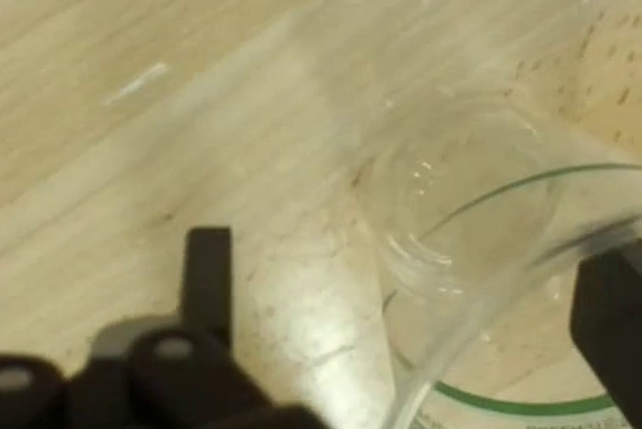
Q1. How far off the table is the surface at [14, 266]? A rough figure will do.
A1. 0 in.

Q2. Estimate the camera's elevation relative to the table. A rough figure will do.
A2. 9 in.

